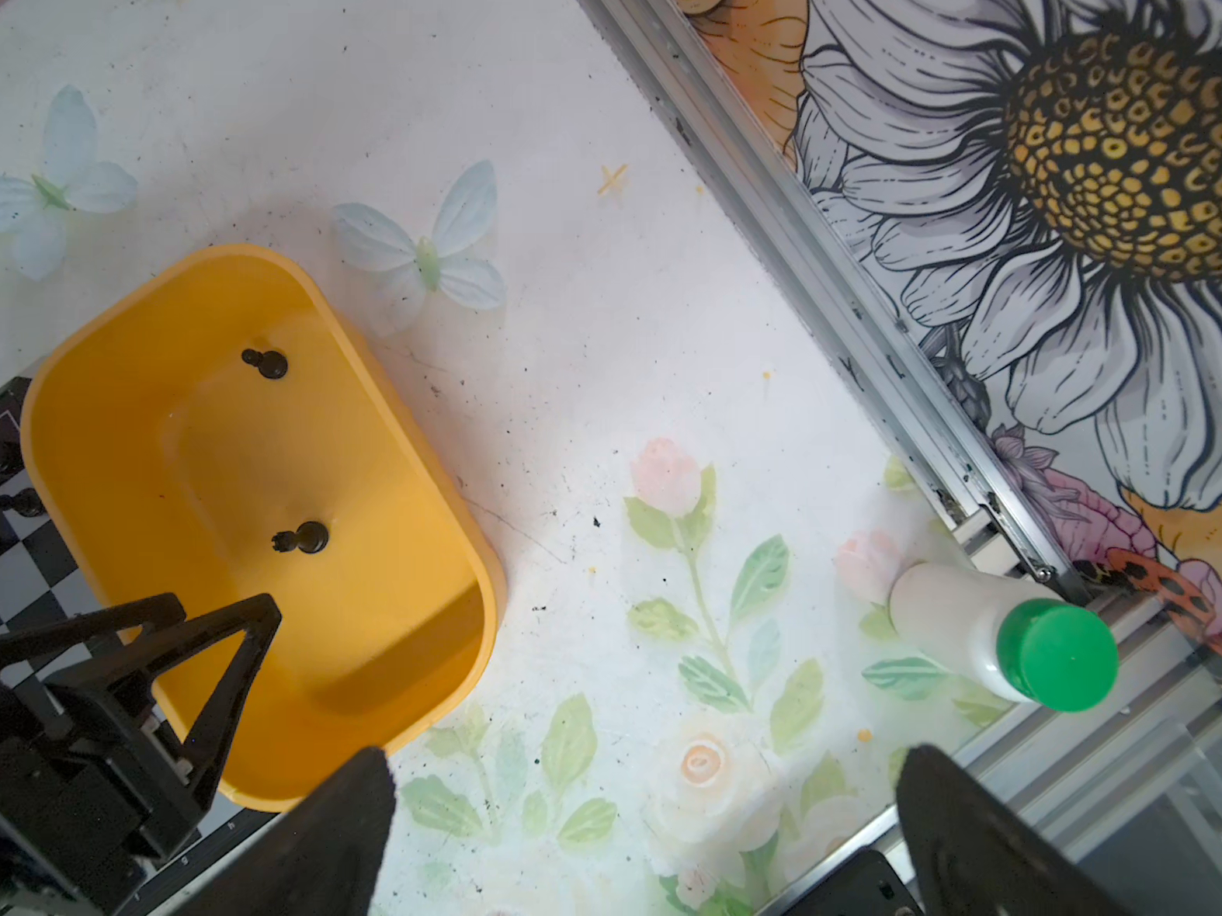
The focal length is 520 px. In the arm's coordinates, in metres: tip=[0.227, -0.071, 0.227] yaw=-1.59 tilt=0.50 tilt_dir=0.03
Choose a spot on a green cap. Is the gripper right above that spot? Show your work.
Green cap: pixel (1005, 637)
Going straight down, the gripper lands at: (649, 577)
Error right in the image ~ 0.150 m
Error up in the image ~ -0.009 m
Image right, in the arm's axes = (cos(yaw), sin(yaw)) = (cos(-1.59), sin(-1.59)) = (-0.019, -1.000)
Image up, in the arm's axes = (-sin(yaw), cos(yaw)) = (1.000, -0.019)
Move = error right * image right + error up * image up = 0.150 * (-0.019, -1.000) + (-0.009) * (1.000, -0.019) = (-0.012, -0.150) m
Goal = tip + move = (0.227, -0.071) + (-0.012, -0.150) = (0.215, -0.221) m
Distance to move = sqrt((-0.012)**2 + (-0.150)**2) = 0.150 m
Lined up (within 0.02 m)? 0.150 >= 0.02, so no
